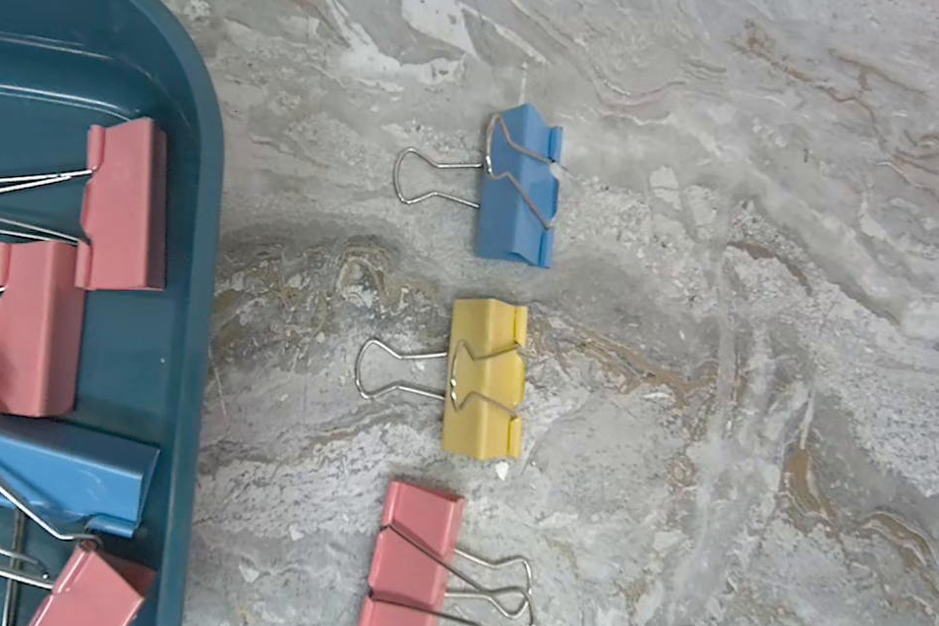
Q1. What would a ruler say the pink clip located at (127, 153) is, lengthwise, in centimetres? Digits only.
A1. 5.0

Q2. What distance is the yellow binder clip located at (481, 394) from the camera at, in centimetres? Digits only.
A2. 22.2

